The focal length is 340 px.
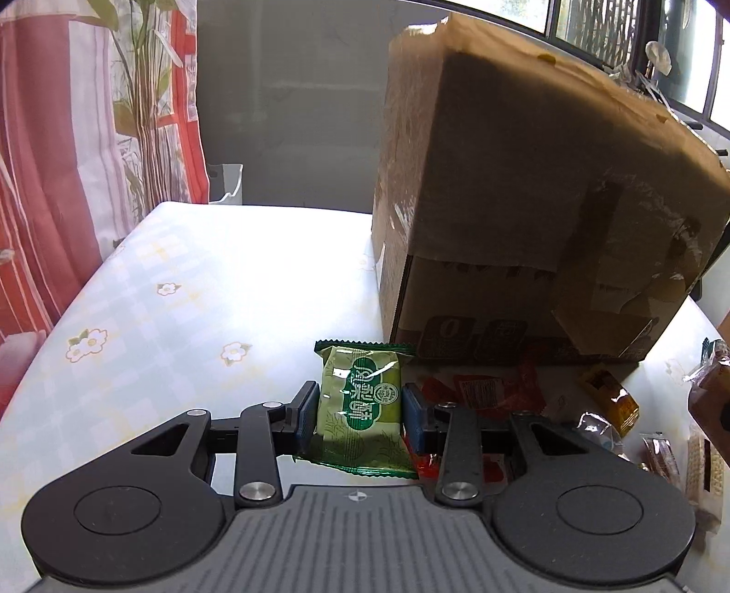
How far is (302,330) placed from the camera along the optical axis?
0.274 meters

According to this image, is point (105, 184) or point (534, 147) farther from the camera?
point (105, 184)

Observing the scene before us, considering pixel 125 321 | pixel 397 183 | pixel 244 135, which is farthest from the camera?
pixel 244 135

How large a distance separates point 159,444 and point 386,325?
20.6 centimetres

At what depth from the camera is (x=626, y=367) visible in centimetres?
27.4

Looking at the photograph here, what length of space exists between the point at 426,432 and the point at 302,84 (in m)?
1.365

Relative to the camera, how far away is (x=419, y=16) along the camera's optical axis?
3.280 feet

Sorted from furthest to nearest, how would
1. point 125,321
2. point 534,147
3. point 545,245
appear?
1. point 125,321
2. point 545,245
3. point 534,147

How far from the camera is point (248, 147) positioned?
1253 millimetres

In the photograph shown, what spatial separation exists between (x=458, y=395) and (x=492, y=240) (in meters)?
0.112

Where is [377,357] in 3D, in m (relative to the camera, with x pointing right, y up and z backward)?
(0.006, -0.029, -0.161)

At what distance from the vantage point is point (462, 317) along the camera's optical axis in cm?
22.4

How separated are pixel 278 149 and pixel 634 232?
1352 millimetres

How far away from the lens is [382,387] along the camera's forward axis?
0.488ft

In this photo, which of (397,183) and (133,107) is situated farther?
(133,107)

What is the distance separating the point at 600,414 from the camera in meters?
0.228

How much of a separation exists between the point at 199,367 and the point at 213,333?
1.42 inches

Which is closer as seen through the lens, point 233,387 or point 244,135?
point 233,387

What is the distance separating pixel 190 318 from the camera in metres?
0.268

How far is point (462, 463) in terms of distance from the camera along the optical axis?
2.71 inches

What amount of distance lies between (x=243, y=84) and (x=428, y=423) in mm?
1383

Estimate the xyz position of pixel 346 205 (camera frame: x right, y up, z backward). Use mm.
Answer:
(-81, 410, -1518)

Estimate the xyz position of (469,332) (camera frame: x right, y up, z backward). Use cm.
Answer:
(7.4, -2.5, -23.4)
